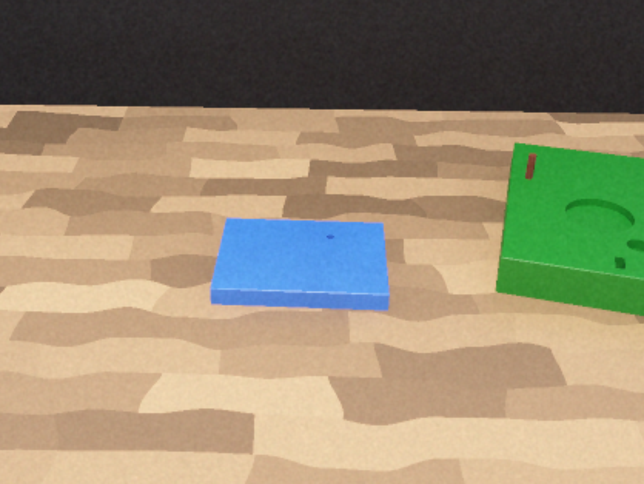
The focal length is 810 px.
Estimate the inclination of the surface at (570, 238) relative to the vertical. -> ~90 deg.
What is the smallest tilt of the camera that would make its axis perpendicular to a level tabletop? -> ~57 deg.
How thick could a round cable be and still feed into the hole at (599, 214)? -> ~1.5 in.
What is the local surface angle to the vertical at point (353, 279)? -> ~90 deg.
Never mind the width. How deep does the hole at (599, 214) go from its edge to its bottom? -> ~0.2 in.
